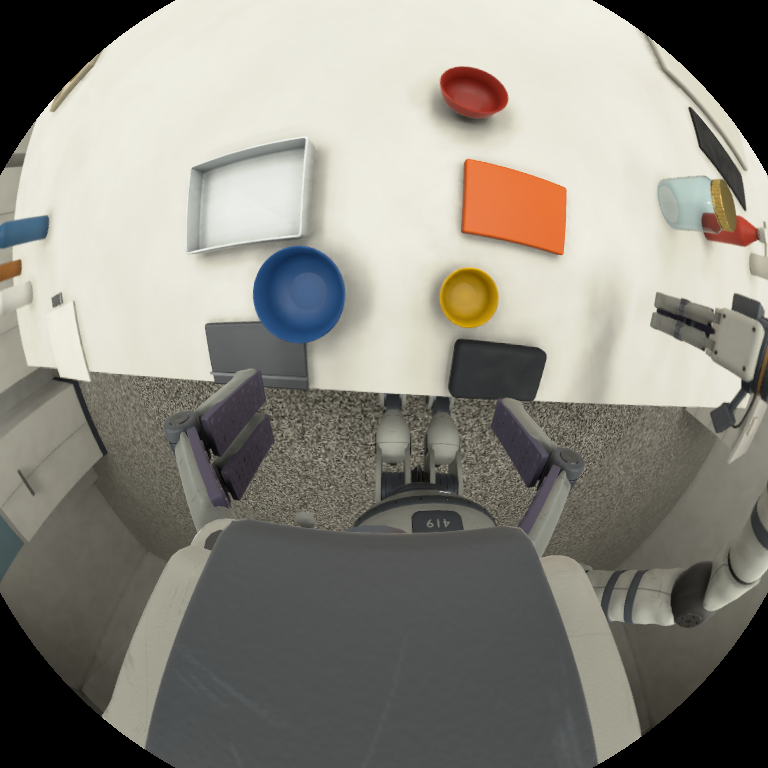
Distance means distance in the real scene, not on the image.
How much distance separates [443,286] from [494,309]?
2.37 inches

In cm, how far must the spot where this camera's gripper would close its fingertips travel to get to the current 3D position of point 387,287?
19.0

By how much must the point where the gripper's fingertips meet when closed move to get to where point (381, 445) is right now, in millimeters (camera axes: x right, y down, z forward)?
(-5, 161, 603)

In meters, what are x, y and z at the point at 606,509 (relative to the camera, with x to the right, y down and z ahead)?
(2.380, 1.342, 1.873)

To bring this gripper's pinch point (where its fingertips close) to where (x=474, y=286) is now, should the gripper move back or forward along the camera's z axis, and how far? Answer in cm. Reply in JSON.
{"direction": "forward", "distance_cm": 13.3}

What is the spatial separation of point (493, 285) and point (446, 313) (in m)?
0.059

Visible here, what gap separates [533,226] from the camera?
224 mm

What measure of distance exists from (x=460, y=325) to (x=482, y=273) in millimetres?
59

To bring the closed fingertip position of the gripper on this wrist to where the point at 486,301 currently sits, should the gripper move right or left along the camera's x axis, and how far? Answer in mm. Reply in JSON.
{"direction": "right", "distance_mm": 114}

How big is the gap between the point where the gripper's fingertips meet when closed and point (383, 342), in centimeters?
18.5

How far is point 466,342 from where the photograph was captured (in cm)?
28.0

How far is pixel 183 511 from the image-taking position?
2.083 metres

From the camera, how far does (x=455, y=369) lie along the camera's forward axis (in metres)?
0.291

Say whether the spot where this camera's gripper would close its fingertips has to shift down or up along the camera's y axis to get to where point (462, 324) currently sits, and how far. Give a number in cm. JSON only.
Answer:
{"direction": "up", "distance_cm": 7.6}

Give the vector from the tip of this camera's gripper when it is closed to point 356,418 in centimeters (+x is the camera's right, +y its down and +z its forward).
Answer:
(-14.8, 17.4, 128.9)

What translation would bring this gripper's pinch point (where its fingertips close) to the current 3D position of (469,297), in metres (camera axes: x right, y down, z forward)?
(0.097, -0.110, 0.140)

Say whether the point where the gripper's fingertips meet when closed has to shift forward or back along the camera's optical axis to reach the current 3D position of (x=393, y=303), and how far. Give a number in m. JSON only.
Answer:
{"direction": "forward", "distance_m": 0.154}

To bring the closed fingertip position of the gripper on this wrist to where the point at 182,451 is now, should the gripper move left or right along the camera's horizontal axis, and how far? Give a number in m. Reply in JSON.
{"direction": "left", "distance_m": 0.062}

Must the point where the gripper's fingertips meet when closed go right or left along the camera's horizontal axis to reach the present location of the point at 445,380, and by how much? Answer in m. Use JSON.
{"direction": "right", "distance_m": 0.079}

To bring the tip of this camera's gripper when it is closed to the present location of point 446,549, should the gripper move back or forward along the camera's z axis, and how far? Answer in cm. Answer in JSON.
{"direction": "back", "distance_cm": 11.3}
